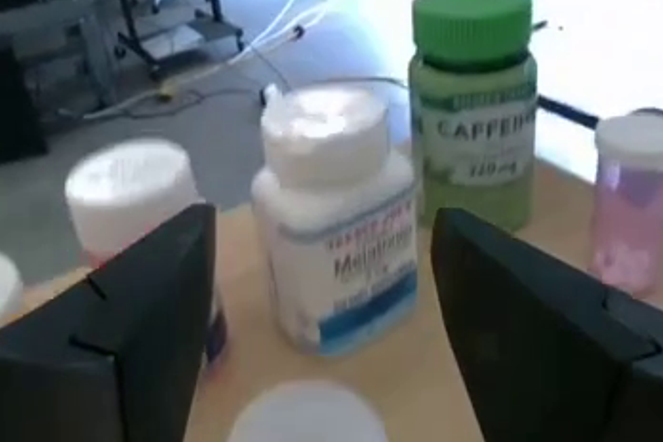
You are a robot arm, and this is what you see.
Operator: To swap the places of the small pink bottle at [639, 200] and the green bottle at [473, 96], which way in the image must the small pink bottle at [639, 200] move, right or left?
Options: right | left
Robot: left
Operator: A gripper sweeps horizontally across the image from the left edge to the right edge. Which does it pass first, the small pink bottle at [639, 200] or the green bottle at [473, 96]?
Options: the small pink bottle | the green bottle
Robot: the green bottle
